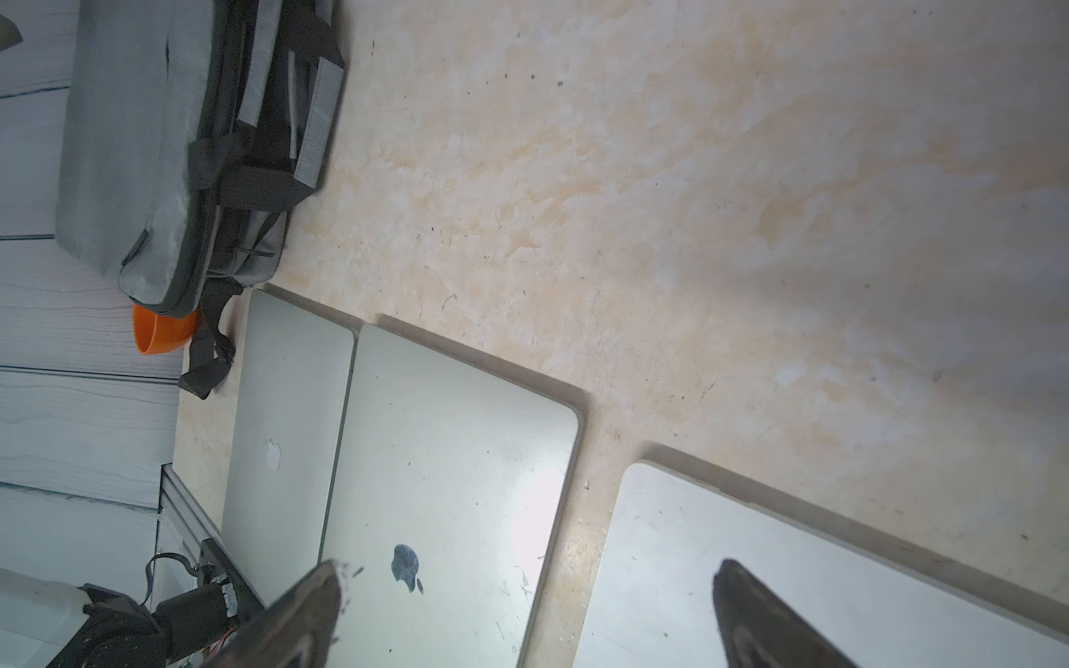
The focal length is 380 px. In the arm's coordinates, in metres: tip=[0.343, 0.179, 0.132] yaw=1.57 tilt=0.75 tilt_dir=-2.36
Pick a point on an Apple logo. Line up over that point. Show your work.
Apple logo: at (406, 562)
Where the gripper would land: (653, 466)
Gap right in the image ≈ -0.183 m
Gap up in the image ≈ -0.091 m
Image right, in the arm's axes = (cos(yaw), sin(yaw)) = (cos(1.57), sin(1.57)) = (0.001, 1.000)
Image up, in the arm's axes = (-sin(yaw), cos(yaw)) = (-1.000, 0.001)
Move = gap right × image right + gap up × image up = -0.183 × (0.001, 1.000) + (-0.091) × (-1.000, 0.001) = (0.091, -0.183) m
Goal = tip + move = (0.343, 0.179) + (0.091, -0.183) = (0.434, -0.004) m
Distance to move = √(0.091² + (-0.183)²) = 0.204 m
Lined up already (within 0.02 m)? 0.204 ≥ 0.02, so no
